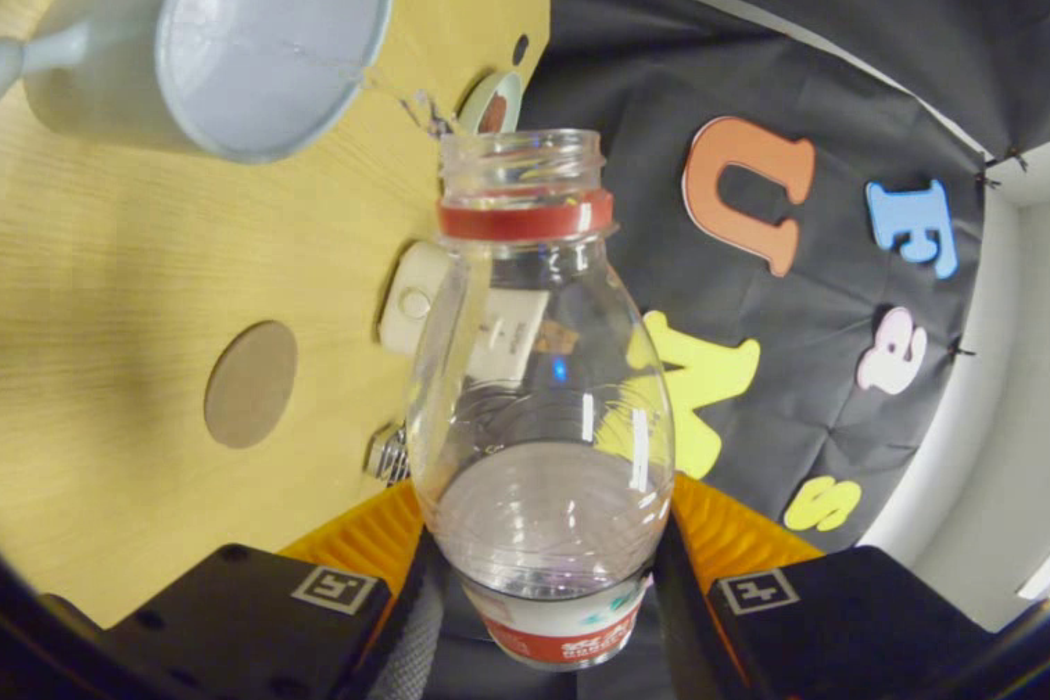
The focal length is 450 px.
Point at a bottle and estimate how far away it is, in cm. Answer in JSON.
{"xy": [541, 420], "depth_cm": 8.5}
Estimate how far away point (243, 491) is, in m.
0.33
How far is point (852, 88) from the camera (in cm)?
84.7
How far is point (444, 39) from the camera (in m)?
0.43
